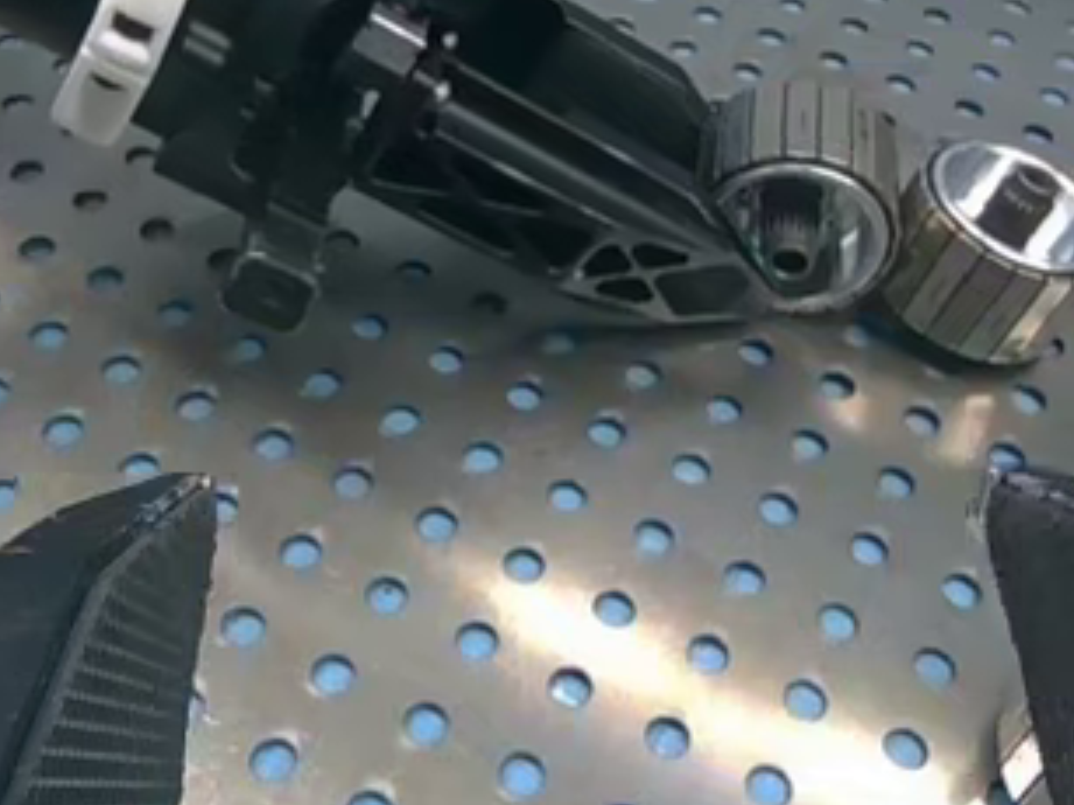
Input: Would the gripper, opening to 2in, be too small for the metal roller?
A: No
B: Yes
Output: A
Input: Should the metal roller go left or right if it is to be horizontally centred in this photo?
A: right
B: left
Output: B
